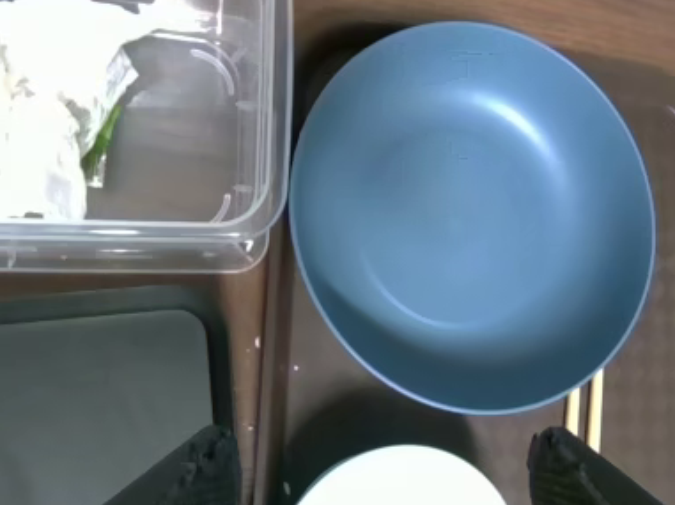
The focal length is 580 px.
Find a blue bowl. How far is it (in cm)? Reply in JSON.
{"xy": [472, 209], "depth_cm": 33.9}
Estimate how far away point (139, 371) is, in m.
0.279
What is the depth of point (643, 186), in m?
0.323
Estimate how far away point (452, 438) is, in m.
0.319
